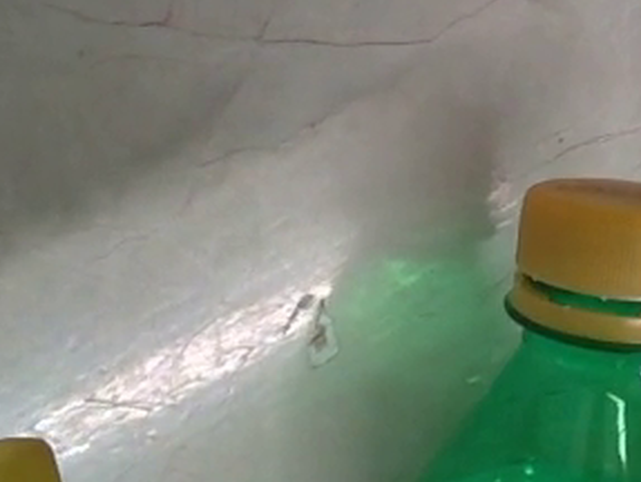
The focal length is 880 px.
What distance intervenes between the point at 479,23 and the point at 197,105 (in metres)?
0.052

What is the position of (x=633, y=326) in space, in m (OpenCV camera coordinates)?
(0.045, 0.012, 0.124)

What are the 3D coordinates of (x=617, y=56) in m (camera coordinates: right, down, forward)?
(0.058, -0.036, 0.164)

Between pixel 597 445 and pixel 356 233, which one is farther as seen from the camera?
pixel 356 233

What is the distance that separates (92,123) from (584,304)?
76mm

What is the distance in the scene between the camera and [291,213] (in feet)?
0.480

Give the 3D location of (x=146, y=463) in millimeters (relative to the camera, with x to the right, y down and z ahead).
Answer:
(-28, 35, 148)

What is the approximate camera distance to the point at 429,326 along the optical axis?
16.3 centimetres

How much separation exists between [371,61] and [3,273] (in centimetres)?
6.5

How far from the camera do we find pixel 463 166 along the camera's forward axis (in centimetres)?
15.7

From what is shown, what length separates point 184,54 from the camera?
0.132 meters

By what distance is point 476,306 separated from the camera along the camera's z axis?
0.545 feet

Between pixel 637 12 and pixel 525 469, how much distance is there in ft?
0.295

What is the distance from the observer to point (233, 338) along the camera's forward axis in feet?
0.486

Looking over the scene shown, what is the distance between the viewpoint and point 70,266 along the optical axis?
135 millimetres

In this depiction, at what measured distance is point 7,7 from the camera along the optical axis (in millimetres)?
121

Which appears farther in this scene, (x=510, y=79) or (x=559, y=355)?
(x=510, y=79)

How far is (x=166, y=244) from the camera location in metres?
0.139

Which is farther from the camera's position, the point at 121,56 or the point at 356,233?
the point at 356,233

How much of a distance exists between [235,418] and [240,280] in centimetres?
2.4
